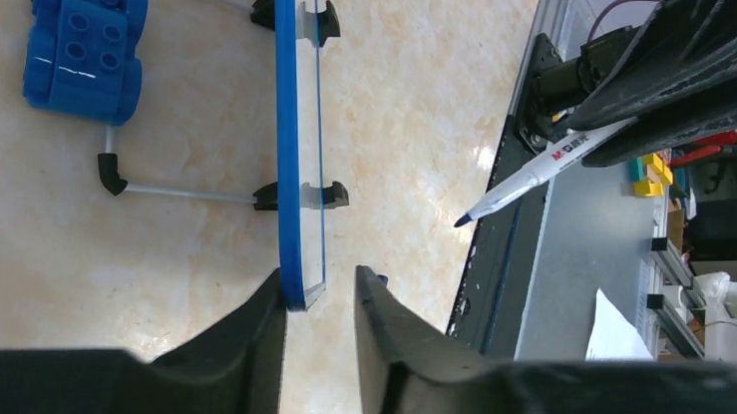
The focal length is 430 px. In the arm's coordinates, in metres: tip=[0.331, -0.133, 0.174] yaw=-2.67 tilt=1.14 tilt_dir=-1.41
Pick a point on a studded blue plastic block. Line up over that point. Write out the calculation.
Studded blue plastic block: at (83, 66)
Going straight down, the gripper lands at: (182, 287)
Gap right in the picture ≈ -0.074 m
Gap up in the picture ≈ 0.108 m
Picture right, in the arm's axes = (cos(yaw), sin(yaw)) = (cos(-2.67), sin(-2.67)) = (-0.891, -0.454)
Picture up, in the arm's axes = (-sin(yaw), cos(yaw)) = (0.454, -0.891)
Move = gap right · picture right + gap up · picture up = -0.074 · (-0.891, -0.454) + 0.108 · (0.454, -0.891) = (0.115, -0.063) m
Goal = tip + move = (0.331, -0.133) + (0.115, -0.063) = (0.446, -0.196) m
Distance to move = √(0.115² + (-0.063)²) = 0.131 m
Lined up to begin with (within 0.02 m)? 0.131 ≥ 0.02, so no
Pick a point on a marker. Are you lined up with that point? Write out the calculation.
Marker: at (579, 142)
Going straight down, the gripper lands at: (182, 287)
Gap right in the picture ≈ 0.086 m
Gap up in the picture ≈ 0.053 m
Picture right, in the arm's axes = (cos(yaw), sin(yaw)) = (cos(-2.67), sin(-2.67)) = (-0.891, -0.454)
Picture up, in the arm's axes = (-sin(yaw), cos(yaw)) = (0.454, -0.891)
Move = gap right · picture right + gap up · picture up = 0.086 · (-0.891, -0.454) + 0.053 · (0.454, -0.891) = (-0.053, -0.086) m
Goal = tip + move = (0.331, -0.133) + (-0.053, -0.086) = (0.278, -0.219) m
Distance to move = √((-0.053)² + (-0.086)²) = 0.101 m
Lined up (within 0.02 m)? 0.101 ≥ 0.02, so no
